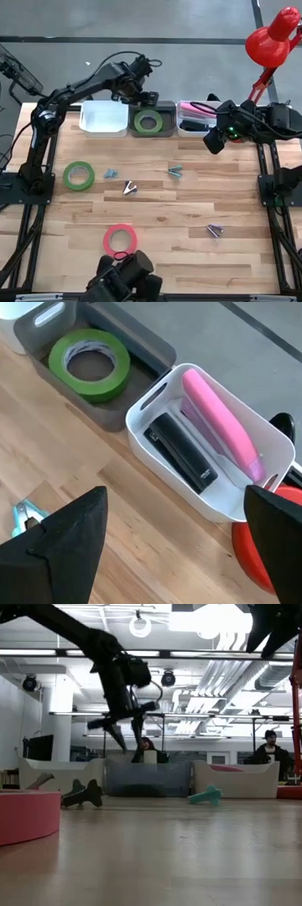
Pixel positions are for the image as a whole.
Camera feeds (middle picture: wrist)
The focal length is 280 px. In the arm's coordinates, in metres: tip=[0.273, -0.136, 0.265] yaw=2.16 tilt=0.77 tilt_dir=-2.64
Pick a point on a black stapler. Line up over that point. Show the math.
Black stapler: pixel (182, 453)
Spot straight below the gripper: (142, 548)
Gap right in the image ≈ 0.049 m
Gap up in the image ≈ 0.120 m
Image right, in the arm's axes = (cos(yaw), sin(yaw)) = (cos(2.16), sin(2.16)) = (-0.556, 0.831)
Image up, in the arm's axes = (-sin(yaw), cos(yaw)) = (-0.831, -0.556)
Move = gap right × image right + gap up × image up = 0.049 × (-0.556, 0.831) + 0.120 × (-0.831, -0.556) = (-0.127, -0.026) m
Goal = tip + move = (0.273, -0.136) + (-0.127, -0.026) = (0.146, -0.162) m
Distance to move = √((-0.127)² + (-0.026)²) = 0.130 m
Already lined up (within 0.02 m)? 0.130 ≥ 0.02, so no
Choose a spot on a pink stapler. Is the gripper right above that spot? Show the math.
Pink stapler: pixel (220, 422)
Spot straight below the gripper: (142, 548)
Gap right in the image ≈ 0.095 m
Gap up in the image ≈ 0.152 m
Image right, in the arm's axes = (cos(yaw), sin(yaw)) = (cos(2.16), sin(2.16)) = (-0.556, 0.831)
Image up, in the arm's axes = (-sin(yaw), cos(yaw)) = (-0.831, -0.556)
Move = gap right × image right + gap up × image up = 0.095 × (-0.556, 0.831) + 0.152 × (-0.831, -0.556) = (-0.179, -0.006) m
Goal = tip + move = (0.273, -0.136) + (-0.179, -0.006) = (0.094, -0.142) m
Distance to move = √((-0.179)² + (-0.006)²) = 0.179 m
Lined up (within 0.02 m)? 0.179 ≥ 0.02, so no
